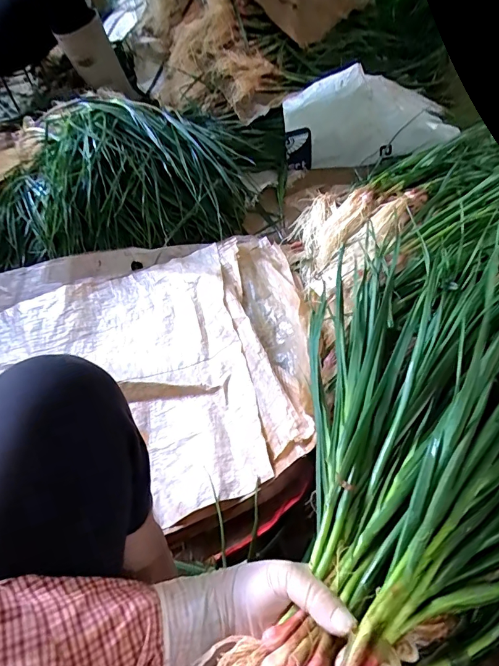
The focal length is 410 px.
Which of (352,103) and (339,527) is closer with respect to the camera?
(339,527)

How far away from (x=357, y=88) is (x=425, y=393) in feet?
3.135

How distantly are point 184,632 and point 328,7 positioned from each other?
4.835ft

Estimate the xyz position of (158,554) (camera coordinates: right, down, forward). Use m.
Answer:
(-0.090, 0.218, 0.407)

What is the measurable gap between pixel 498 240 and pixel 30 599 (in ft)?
2.046

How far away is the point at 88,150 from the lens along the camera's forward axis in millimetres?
907

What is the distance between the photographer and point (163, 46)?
4.700ft

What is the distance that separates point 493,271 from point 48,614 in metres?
0.565

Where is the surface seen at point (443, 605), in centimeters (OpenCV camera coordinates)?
(14.2, 20.0, 30.3)

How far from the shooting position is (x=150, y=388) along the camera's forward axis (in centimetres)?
71.0

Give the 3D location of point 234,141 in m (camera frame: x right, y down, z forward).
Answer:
(-0.040, -0.525, 1.131)

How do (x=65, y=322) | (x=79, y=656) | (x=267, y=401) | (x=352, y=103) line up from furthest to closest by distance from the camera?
(x=352, y=103), (x=65, y=322), (x=267, y=401), (x=79, y=656)

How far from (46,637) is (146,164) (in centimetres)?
89.5

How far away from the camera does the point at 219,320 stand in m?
0.747

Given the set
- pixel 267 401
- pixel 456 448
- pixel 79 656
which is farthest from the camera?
pixel 267 401

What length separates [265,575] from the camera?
1.052 feet

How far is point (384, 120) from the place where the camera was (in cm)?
110.1

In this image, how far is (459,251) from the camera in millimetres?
544

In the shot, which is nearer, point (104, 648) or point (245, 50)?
point (104, 648)

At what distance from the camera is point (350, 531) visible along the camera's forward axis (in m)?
0.344

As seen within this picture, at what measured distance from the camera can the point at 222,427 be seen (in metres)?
0.636

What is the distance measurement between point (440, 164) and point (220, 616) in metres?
0.826

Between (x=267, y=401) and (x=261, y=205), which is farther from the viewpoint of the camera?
(x=261, y=205)
